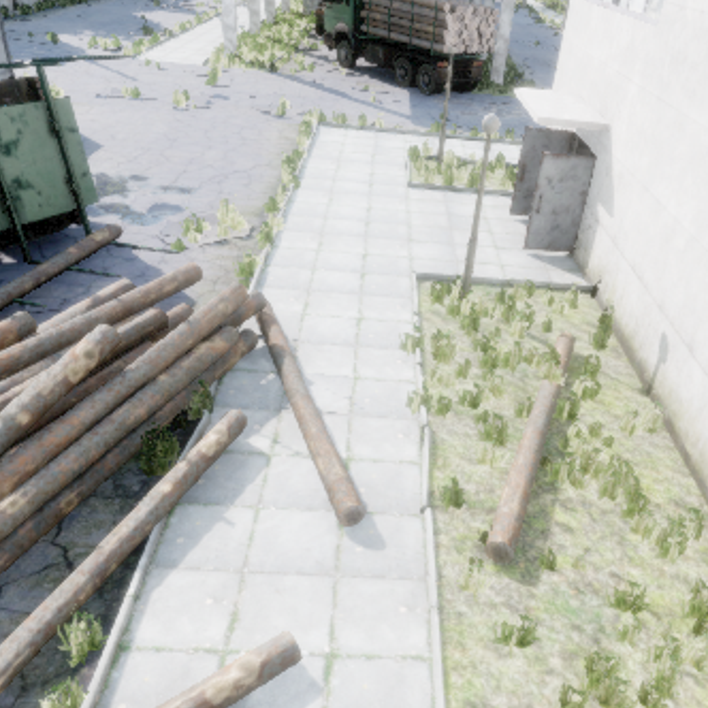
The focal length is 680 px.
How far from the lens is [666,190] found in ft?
35.4

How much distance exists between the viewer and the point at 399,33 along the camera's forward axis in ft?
102

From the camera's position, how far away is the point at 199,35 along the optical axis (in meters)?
40.2

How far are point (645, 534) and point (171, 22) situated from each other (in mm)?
44169

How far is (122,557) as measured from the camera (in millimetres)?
7202

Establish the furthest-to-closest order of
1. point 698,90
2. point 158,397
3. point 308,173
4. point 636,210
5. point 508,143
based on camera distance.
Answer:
point 508,143
point 308,173
point 636,210
point 698,90
point 158,397

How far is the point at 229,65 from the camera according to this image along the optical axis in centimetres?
3236

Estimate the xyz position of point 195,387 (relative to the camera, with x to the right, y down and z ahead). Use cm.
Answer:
(-219, 51, 988)

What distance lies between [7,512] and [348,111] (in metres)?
22.7

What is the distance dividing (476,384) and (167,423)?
440 centimetres

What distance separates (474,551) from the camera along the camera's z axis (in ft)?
25.3

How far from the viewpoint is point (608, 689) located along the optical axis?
5908 mm

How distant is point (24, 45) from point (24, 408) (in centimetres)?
3074

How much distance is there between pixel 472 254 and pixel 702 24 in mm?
5020

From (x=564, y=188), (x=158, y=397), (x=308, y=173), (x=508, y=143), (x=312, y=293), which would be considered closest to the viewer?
(x=158, y=397)

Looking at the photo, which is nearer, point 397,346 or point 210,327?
point 210,327

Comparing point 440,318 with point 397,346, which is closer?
point 397,346

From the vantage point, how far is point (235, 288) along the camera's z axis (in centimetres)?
1087

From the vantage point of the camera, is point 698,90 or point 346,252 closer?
point 698,90

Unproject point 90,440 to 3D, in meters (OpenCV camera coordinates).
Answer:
(-3.00, 1.03, 8.16)

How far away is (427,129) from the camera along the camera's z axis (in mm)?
25448

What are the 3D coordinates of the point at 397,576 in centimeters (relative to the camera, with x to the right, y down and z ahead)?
(50, 248, 736)

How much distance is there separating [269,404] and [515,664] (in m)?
5.15
